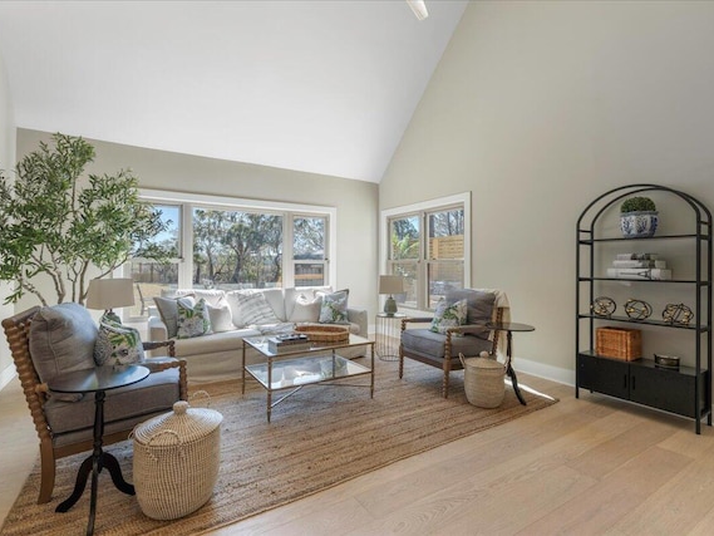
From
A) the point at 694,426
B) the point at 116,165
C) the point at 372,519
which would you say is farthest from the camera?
the point at 116,165

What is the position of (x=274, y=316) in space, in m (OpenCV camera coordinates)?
(-1.06, 0.62, 4.56)

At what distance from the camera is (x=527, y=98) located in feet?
13.3

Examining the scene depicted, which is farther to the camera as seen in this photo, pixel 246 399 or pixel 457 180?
pixel 457 180

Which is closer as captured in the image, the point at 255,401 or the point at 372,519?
the point at 372,519

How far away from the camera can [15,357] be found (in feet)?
5.63

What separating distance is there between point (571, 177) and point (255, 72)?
3.62 m

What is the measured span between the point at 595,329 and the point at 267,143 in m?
4.47

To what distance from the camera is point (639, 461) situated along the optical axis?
7.62ft

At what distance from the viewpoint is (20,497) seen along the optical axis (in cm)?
181

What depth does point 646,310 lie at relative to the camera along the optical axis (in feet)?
10.2

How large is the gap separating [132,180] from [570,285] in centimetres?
444

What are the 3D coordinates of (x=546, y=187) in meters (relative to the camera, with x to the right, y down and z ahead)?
(1.99, -0.85, 3.91)

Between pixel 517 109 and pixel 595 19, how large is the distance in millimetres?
963

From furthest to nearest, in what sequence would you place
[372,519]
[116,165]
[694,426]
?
1. [116,165]
2. [694,426]
3. [372,519]

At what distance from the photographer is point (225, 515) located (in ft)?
5.69

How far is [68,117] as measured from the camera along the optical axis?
3.94m

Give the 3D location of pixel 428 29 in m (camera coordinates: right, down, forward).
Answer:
(0.88, -2.97, 4.55)

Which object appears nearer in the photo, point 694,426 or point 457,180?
point 694,426

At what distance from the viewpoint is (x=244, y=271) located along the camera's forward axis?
5.35 metres

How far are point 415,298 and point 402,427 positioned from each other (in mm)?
3179

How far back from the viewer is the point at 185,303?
376 cm

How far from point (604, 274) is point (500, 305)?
3.26ft
